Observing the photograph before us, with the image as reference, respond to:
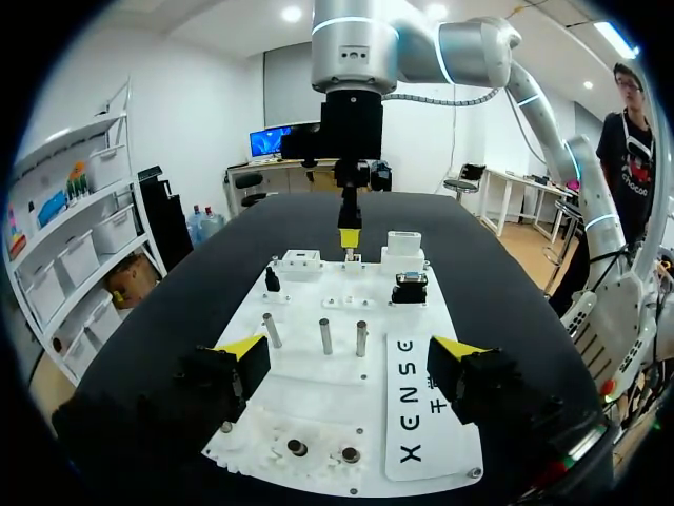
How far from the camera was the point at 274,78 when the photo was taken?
2.443 metres

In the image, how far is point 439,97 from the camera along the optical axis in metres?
2.234

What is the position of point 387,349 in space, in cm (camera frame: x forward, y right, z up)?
(19.7, 3.8, -8.8)

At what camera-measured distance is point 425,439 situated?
0.114 metres

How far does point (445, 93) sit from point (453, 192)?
4.720 ft

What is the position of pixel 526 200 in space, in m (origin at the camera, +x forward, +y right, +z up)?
(2.506, 2.741, 0.871)

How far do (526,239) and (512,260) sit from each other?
2.764 m

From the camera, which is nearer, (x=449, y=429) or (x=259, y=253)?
(x=449, y=429)

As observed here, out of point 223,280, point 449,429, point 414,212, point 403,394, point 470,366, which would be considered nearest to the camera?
point 470,366

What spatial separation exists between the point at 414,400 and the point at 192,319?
0.274 m

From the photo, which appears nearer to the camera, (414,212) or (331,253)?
(331,253)

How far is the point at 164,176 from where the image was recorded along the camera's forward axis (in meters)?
1.465

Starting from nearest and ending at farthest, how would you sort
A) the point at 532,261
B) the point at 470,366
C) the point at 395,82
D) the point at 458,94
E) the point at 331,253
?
the point at 470,366, the point at 395,82, the point at 331,253, the point at 532,261, the point at 458,94

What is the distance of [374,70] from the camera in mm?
155

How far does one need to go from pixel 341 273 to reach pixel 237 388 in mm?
252

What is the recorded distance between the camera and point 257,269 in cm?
34.1

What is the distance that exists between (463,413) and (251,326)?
0.742 feet

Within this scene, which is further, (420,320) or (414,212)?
(414,212)

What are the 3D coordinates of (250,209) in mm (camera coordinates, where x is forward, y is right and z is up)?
(642, -307, 153)

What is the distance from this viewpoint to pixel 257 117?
2650 millimetres

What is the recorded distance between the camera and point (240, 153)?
2535 mm

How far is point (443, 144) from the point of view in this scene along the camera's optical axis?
8.275 ft

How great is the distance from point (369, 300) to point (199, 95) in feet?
9.207
